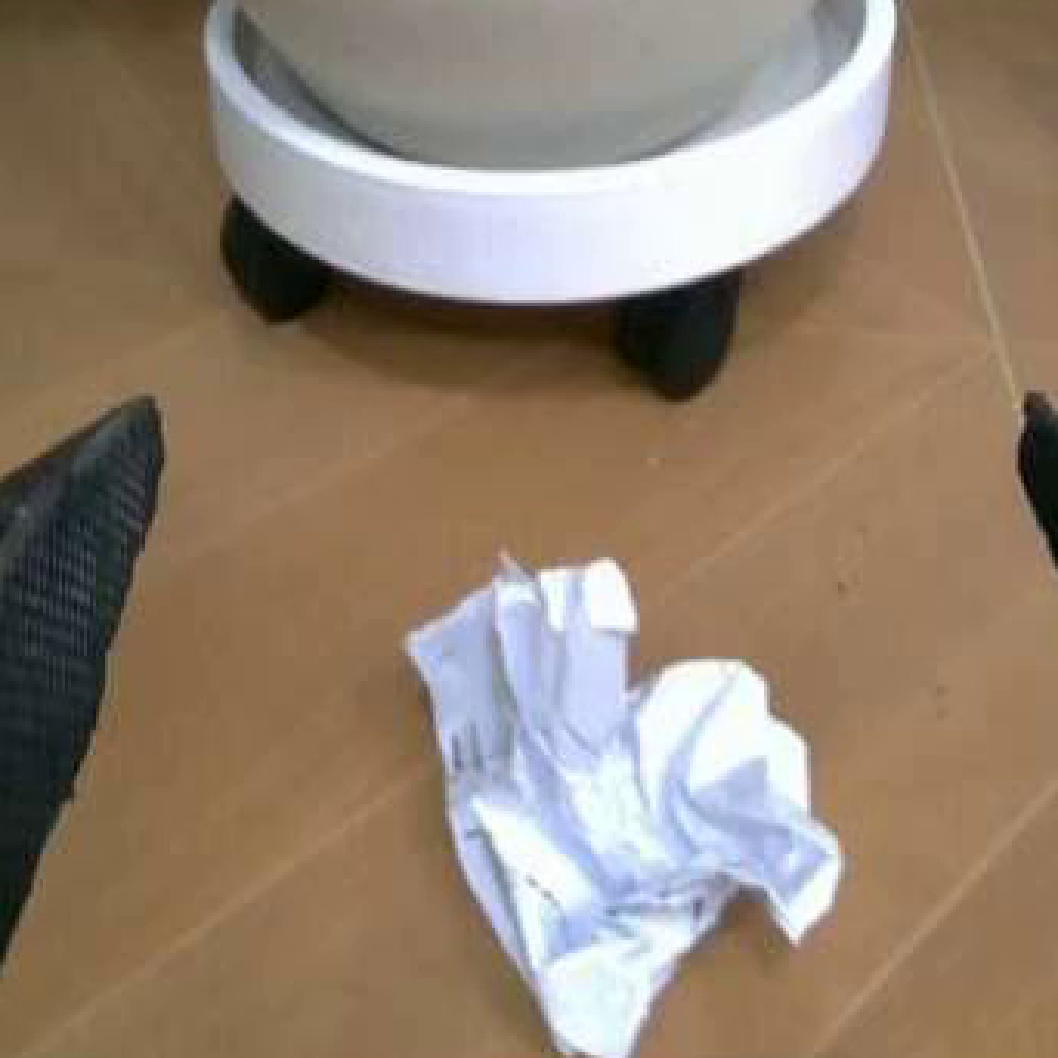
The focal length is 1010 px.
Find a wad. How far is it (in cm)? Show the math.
Position in the image: (617, 821)
Edge pixels: (465, 883), (763, 679)
Apparent span = √((763 - 465)² + (883 - 679)²) = 361 px
Real span ≈ 11.9 cm
Distance from the camera = focal length × real span / apparent span = 1010 × 11.9 / 361 = 33.3 cm
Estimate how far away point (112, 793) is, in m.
0.38
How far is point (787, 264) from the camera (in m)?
0.58
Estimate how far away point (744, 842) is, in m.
0.33
